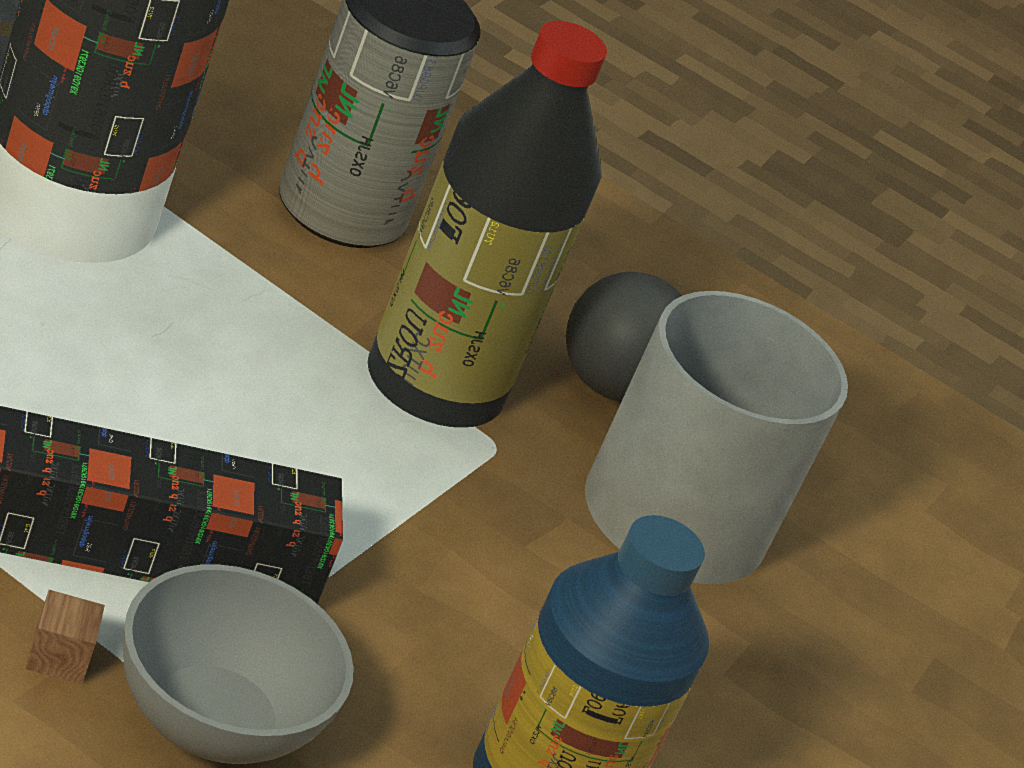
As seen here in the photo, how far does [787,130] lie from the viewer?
3.224 meters

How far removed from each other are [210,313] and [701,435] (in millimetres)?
240

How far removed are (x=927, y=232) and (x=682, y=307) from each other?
1.906 meters

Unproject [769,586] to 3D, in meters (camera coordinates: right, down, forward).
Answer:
(0.116, 0.091, 1.311)

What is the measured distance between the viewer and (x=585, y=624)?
109.1 centimetres

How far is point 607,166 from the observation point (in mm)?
3043

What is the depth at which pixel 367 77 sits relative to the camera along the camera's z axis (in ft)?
4.412

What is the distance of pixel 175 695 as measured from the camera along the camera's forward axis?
1131mm

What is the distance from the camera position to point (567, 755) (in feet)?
3.654

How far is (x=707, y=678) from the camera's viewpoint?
49.14 inches

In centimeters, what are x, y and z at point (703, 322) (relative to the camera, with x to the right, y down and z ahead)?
(8.6, -2.8, 130.8)

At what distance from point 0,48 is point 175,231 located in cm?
123.5

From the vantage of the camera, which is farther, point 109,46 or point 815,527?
point 815,527

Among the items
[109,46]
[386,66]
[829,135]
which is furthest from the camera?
[829,135]

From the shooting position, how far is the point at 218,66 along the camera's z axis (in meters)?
1.490

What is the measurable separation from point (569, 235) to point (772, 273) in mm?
1735

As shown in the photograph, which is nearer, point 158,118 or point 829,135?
point 158,118
